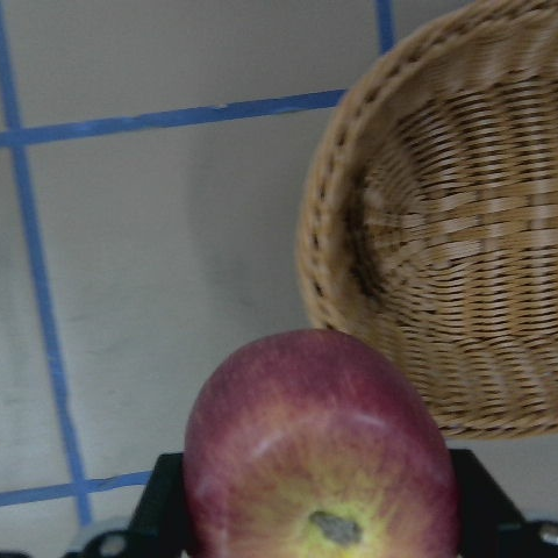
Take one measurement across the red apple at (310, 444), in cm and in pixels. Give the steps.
Real span ≈ 6.7 cm
Opposite edges: (185, 444), (444, 444)
Span in pixels = 444 − 185 = 259 px
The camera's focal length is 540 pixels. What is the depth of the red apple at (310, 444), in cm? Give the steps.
Distance from the camera = focal length × real span / span in pixels = 540 × 6.7 / 259 = 14.0 cm
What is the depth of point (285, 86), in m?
0.337
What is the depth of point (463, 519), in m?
0.132
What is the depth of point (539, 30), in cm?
29.3
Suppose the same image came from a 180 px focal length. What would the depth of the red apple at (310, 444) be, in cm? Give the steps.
Distance from the camera = focal length × real span / span in pixels = 180 × 6.7 / 259 = 4.7 cm
